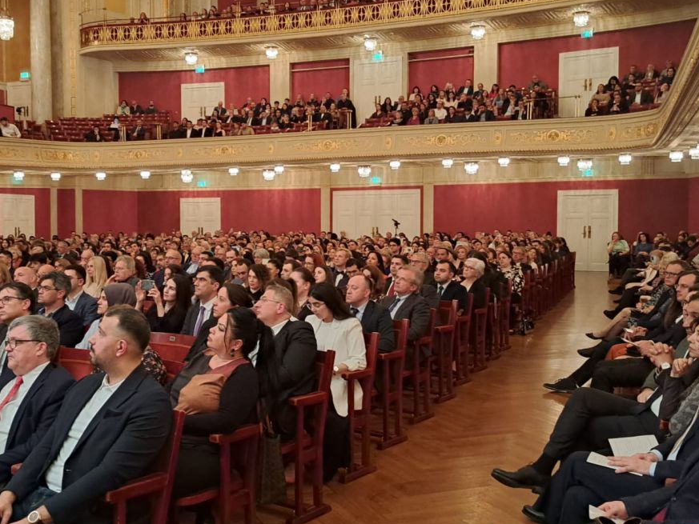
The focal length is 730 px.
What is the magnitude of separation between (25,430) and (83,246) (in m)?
10.6

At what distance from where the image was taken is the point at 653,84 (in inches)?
646

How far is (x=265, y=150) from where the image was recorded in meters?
18.3

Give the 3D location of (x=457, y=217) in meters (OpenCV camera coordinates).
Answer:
(2.87, -1.21, 20.04)

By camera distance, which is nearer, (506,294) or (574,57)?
(506,294)

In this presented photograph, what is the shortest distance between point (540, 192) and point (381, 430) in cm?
1493

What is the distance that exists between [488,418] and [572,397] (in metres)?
1.86

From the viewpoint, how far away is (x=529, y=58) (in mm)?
19778

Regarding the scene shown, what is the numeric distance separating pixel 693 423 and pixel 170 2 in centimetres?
2282

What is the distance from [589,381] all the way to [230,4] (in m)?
22.3

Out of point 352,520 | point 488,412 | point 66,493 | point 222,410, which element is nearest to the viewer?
point 66,493

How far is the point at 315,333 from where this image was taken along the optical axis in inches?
184

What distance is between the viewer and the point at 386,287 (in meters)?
7.66

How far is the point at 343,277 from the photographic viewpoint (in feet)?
24.1

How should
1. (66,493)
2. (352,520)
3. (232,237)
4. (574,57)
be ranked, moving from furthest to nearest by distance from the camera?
(574,57), (232,237), (352,520), (66,493)

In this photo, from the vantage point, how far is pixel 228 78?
73.1ft

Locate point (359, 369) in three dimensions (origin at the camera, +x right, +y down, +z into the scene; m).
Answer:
(0.05, 0.65, 4.49)

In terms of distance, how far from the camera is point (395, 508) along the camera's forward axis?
13.2ft

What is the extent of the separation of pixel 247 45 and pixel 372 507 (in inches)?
737

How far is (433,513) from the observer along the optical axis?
3948 millimetres

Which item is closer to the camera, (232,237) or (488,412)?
(488,412)

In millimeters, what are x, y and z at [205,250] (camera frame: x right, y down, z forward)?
(-1763, -137, 8786)

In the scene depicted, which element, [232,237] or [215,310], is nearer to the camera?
[215,310]
